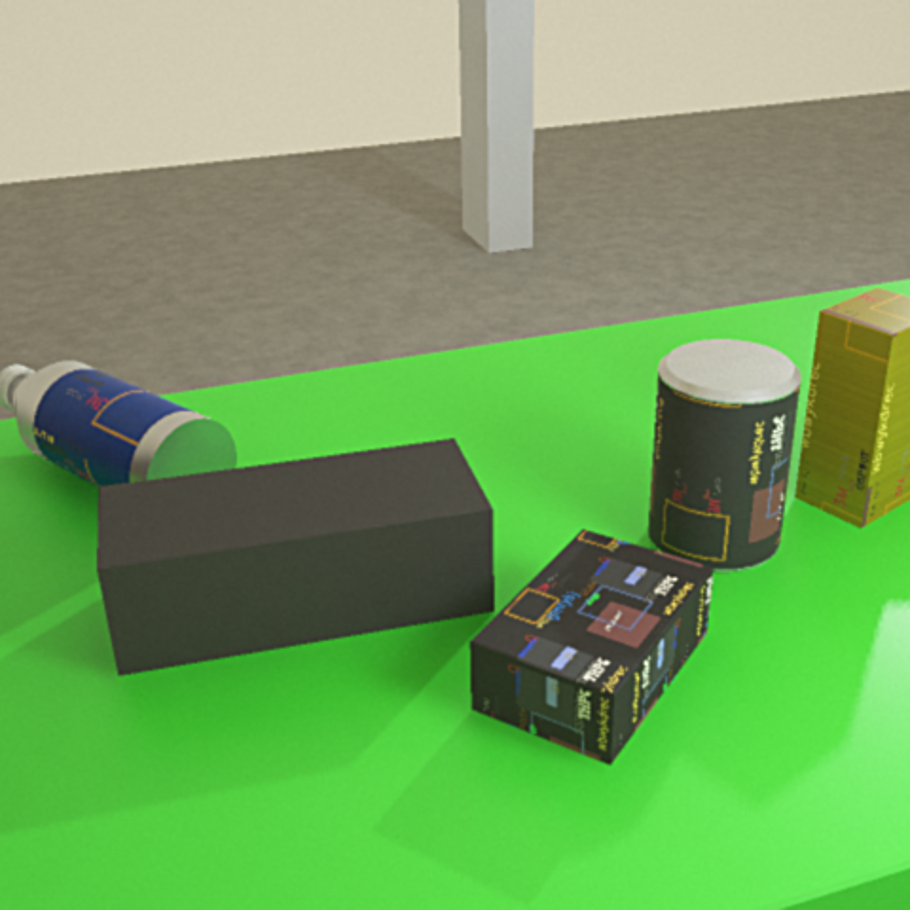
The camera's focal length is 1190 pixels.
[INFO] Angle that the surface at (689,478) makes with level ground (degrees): 90 degrees
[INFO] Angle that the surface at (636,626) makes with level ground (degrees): 0 degrees
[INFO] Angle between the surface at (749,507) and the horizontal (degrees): 90 degrees
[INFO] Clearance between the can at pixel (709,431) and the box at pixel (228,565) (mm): 101 millimetres
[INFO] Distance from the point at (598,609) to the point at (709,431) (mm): 117 millimetres
